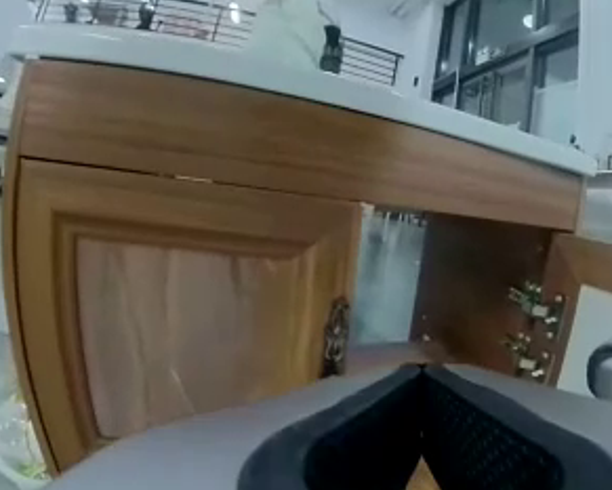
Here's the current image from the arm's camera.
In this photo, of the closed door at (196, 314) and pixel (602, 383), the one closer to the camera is pixel (602, 383).
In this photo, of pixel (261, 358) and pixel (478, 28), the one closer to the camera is pixel (261, 358).
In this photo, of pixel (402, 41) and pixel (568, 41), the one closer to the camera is pixel (568, 41).
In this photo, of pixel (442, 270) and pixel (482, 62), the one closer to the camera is pixel (442, 270).
